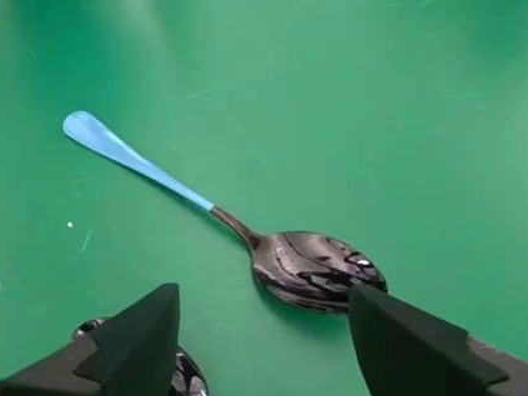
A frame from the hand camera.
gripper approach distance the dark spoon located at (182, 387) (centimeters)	3.1
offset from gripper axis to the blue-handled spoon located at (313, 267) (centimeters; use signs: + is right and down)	[2.8, 2.4]
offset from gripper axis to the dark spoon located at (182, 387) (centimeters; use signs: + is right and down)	[-2.8, 6.0]
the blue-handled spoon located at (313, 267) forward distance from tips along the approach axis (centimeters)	6.6
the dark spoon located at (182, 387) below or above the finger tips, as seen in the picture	below
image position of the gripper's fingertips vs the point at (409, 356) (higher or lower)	higher
